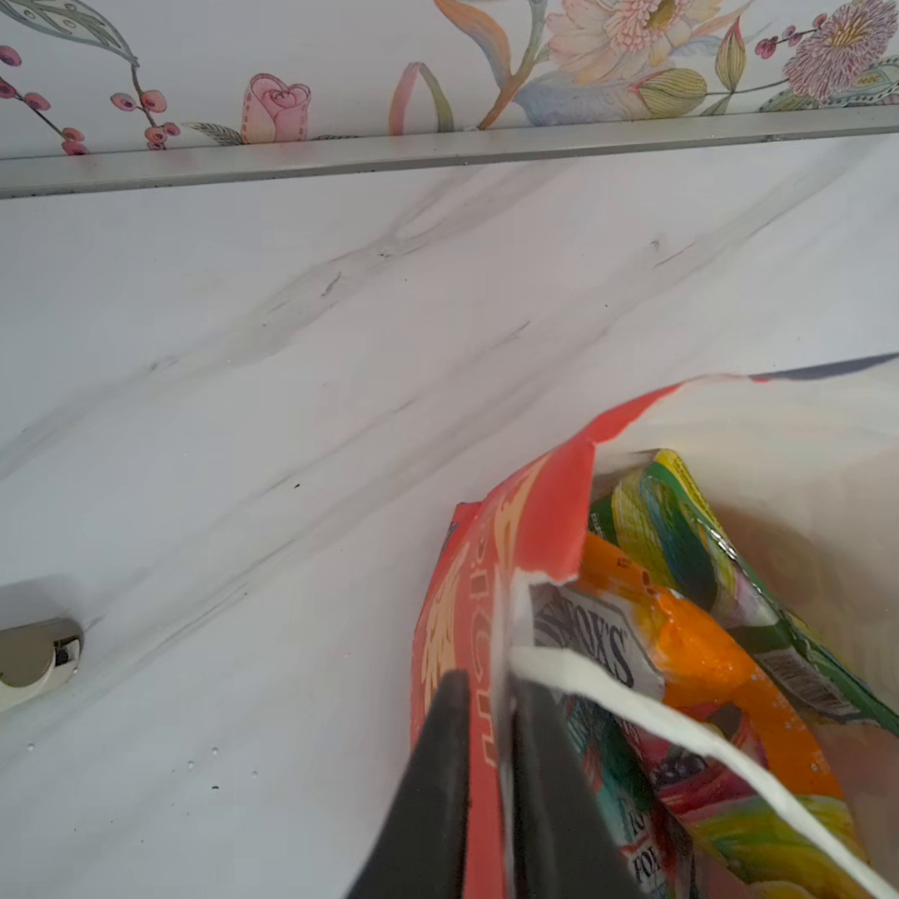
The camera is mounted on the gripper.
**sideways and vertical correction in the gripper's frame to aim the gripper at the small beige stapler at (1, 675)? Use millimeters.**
236 millimetres left, then 149 millimetres down.

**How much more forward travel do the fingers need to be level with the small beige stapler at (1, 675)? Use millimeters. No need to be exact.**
119 millimetres.

